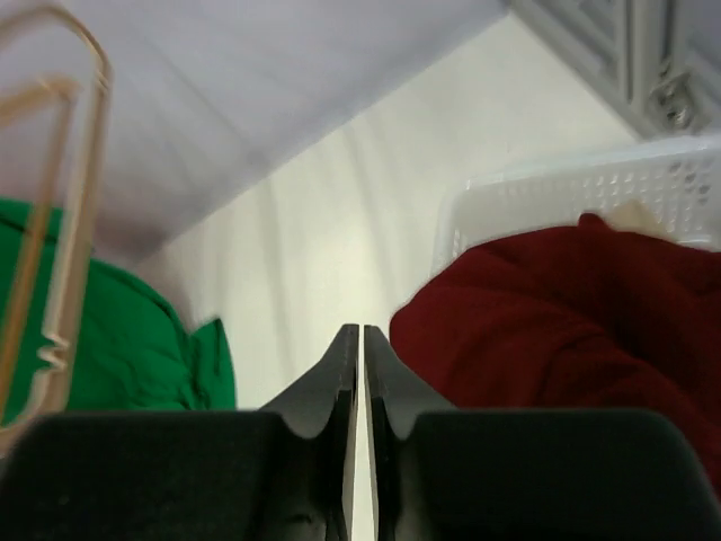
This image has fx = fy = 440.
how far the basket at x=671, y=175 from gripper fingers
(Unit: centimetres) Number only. 34.0
